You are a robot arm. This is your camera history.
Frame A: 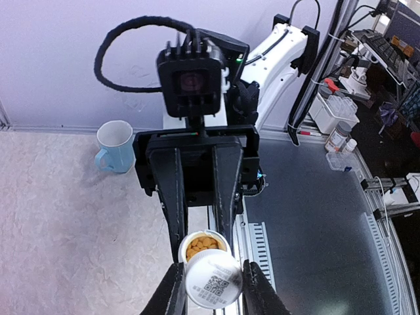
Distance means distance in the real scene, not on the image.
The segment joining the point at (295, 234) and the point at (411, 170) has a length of 2764 mm.
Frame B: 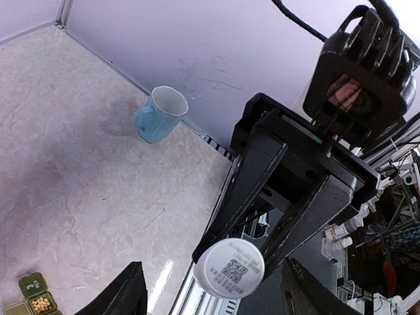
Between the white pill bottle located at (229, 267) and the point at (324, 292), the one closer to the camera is the point at (324, 292).
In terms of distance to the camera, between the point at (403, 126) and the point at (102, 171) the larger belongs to the point at (403, 126).
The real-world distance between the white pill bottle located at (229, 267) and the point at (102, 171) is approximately 386 mm.
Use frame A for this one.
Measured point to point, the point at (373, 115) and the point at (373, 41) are 3054 mm apart.
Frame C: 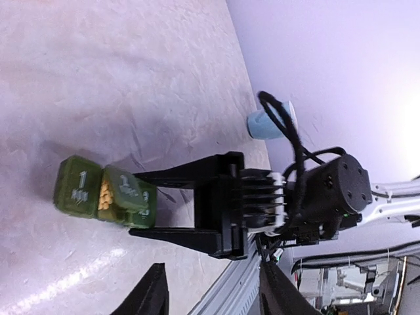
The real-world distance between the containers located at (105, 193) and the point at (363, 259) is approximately 825 mm.
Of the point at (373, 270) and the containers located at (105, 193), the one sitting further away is the point at (373, 270).
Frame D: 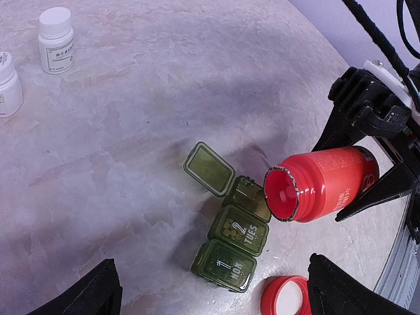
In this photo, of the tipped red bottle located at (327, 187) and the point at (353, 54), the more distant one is the point at (353, 54).
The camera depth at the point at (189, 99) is 229 mm.
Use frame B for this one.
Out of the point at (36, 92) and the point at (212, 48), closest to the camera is the point at (36, 92).
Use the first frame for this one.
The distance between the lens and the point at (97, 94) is 599 mm.
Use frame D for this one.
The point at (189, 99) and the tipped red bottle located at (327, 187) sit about 155 mm from each other.
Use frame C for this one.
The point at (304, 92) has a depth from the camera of 662 mm.
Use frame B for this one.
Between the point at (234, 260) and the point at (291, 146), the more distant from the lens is the point at (291, 146).
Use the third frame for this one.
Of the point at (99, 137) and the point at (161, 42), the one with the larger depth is the point at (161, 42).
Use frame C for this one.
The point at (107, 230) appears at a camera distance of 186 mm.
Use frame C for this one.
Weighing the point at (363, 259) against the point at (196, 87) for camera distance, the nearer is the point at (196, 87).
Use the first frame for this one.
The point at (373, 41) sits 423 mm from the camera.
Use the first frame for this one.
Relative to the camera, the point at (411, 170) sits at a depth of 2090 mm.
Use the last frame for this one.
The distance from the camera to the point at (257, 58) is 319 mm.
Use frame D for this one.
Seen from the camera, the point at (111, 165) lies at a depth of 169 mm.
